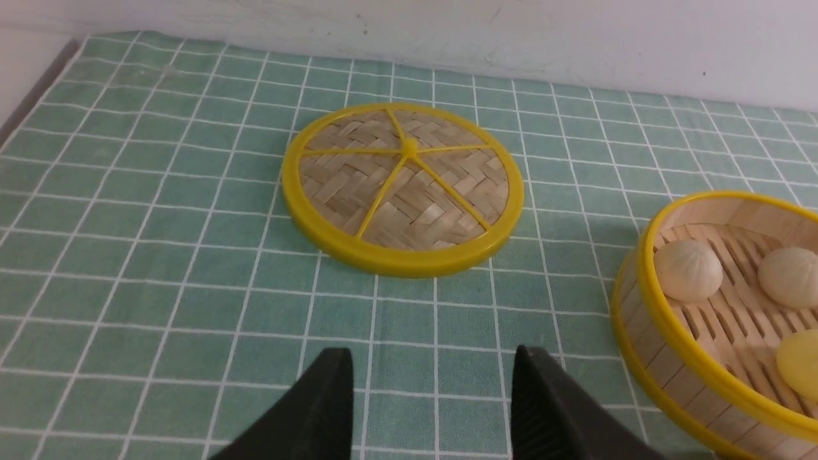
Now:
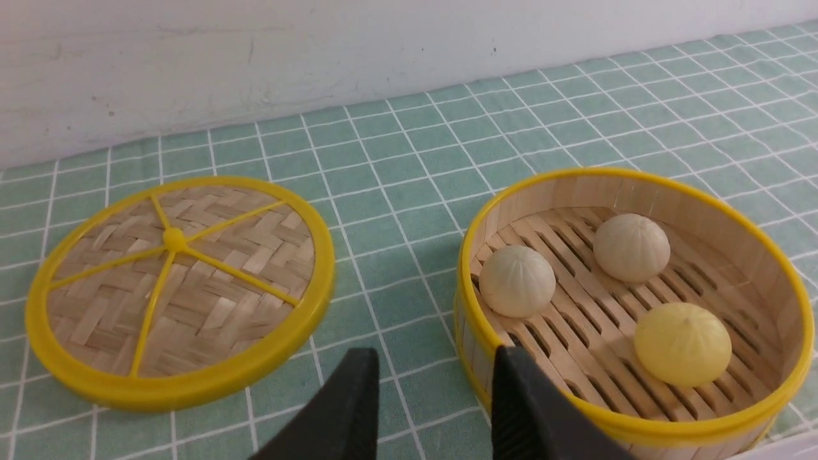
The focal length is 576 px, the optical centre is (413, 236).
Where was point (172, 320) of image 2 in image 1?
[395, 207]
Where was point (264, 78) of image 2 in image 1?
[494, 39]
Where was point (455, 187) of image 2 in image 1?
[636, 181]
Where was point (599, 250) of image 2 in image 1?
[764, 270]
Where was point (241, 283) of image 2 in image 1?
[450, 197]
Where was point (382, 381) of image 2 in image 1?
[542, 311]
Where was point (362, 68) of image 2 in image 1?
[580, 54]
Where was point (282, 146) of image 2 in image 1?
[491, 101]
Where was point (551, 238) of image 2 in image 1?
[720, 249]
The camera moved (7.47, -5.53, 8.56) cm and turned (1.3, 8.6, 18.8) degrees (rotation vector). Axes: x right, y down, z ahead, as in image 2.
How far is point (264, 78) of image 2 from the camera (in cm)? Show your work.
Same point in image 1: (494, 39)
Lens distortion: small
With the camera's turn undone = (494, 39) rotated by (-1.3, -8.6, -18.8) degrees = (343, 52)
Disparity in x = 343 - 264 = 79 px
Pixels from centre = 343 - 413 = -70 px
Depth = (focal length * move right - pixels from centre * move ahead) / disparity = (576 * 7.47 - (-70) * 8.56) / 79 = (4302.72 - (-599.2)) / 79 = 4901.92 / 79 = 62.0 cm
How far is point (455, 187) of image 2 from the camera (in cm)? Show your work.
Same point in image 1: (636, 181)
Lens distortion: small
With the camera's turn undone = (636, 181) rotated by (-1.3, -8.6, -18.8) degrees = (517, 144)
Disparity in x = 517 - 455 = 62 px
Pixels from centre = 517 - 413 = 104 px
Depth = (focal length * move right - pixels from centre * move ahead) / disparity = (576 * 7.47 - 104 * 8.56) / 62 = (4302.72 - 890.24) / 62 = 3412.48 / 62 = 55.0 cm
